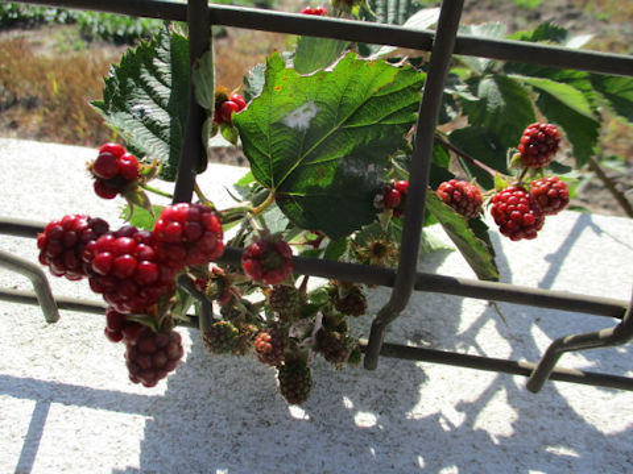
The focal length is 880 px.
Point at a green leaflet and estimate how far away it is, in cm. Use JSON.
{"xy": [329, 137], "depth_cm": 30.8}
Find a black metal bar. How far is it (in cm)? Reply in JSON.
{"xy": [201, 302], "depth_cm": 31.1}
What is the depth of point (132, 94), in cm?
33.8
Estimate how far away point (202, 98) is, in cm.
27.8
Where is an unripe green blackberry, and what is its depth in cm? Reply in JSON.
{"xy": [294, 381], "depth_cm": 34.9}
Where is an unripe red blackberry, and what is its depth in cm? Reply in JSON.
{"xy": [128, 270], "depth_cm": 26.0}
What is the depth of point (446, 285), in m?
0.30
